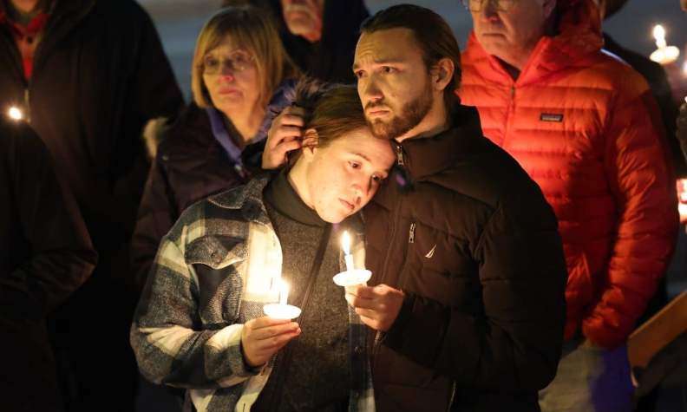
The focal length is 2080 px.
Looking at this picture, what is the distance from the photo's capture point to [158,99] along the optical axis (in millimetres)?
10812

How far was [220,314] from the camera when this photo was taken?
22.3 ft

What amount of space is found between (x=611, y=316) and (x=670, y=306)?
12.1 inches

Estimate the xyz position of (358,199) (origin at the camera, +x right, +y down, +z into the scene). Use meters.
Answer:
(0.05, -0.02, 6.57)

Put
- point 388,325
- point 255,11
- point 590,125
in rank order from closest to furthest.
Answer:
point 388,325 < point 590,125 < point 255,11

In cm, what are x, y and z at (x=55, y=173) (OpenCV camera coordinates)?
(-118, -13, 853)

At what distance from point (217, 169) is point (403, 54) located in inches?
111

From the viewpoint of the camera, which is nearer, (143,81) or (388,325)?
(388,325)

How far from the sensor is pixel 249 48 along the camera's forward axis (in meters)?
9.23

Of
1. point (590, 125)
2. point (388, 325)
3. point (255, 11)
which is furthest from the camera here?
point (255, 11)

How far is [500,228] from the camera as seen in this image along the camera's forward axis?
20.3ft

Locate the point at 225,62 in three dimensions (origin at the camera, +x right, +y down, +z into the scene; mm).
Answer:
(-518, -635, 9187)

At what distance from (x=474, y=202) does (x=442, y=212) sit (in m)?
0.14

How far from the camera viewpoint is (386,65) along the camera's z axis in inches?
253

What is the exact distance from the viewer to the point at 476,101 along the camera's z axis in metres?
8.35

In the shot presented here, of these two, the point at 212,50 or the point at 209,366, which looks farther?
the point at 212,50

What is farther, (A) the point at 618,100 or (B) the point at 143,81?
(B) the point at 143,81

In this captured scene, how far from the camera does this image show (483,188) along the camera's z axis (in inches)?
247

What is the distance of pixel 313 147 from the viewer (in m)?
6.87

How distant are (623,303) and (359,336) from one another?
154 cm

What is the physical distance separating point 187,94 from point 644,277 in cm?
891

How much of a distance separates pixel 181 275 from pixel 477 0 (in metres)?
2.01

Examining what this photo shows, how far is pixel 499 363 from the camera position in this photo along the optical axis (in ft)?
20.6
